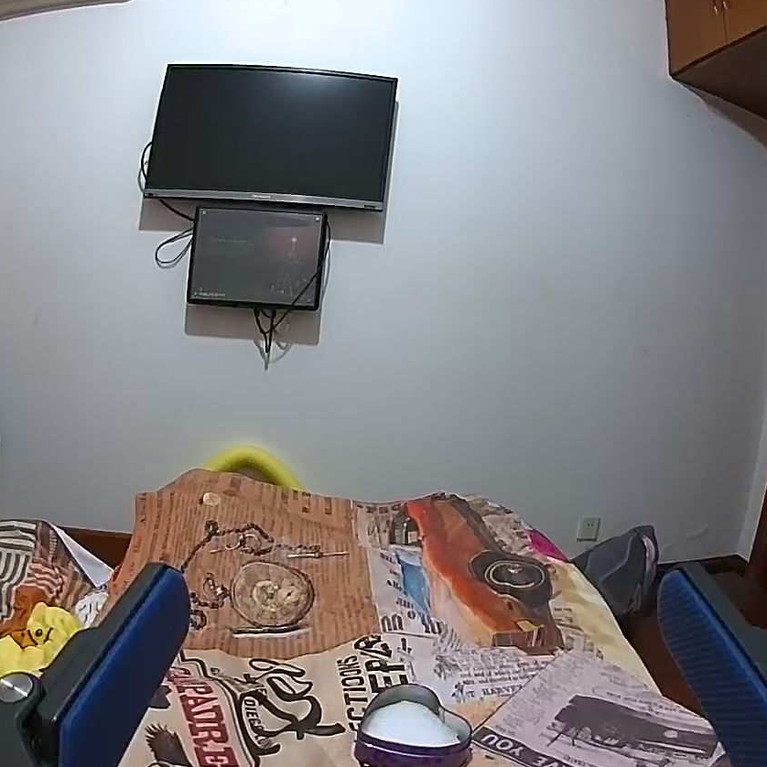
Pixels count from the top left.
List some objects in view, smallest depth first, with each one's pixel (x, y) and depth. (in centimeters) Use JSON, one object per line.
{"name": "black wall-mounted television", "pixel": [244, 133], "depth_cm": 145.8}
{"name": "small black monitor", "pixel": [245, 257], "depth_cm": 152.0}
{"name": "dark backpack", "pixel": [622, 567], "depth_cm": 172.0}

